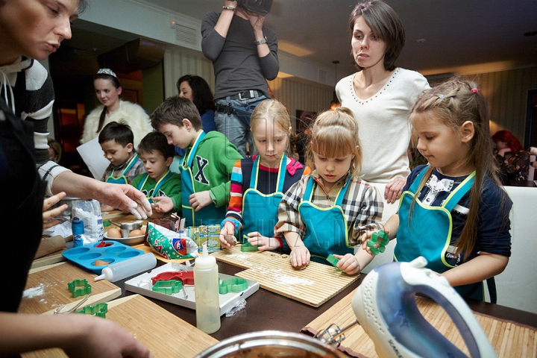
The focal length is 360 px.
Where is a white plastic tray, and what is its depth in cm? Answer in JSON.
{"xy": [177, 298], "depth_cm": 76.8}
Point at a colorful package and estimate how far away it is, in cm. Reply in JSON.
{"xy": [171, 242], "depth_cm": 104.7}
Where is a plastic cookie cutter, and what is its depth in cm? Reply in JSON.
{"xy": [175, 276], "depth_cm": 86.6}
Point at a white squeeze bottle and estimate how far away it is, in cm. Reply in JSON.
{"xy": [206, 292], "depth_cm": 67.0}
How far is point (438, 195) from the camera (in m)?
0.904
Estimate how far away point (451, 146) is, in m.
0.858
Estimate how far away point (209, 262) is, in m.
0.661
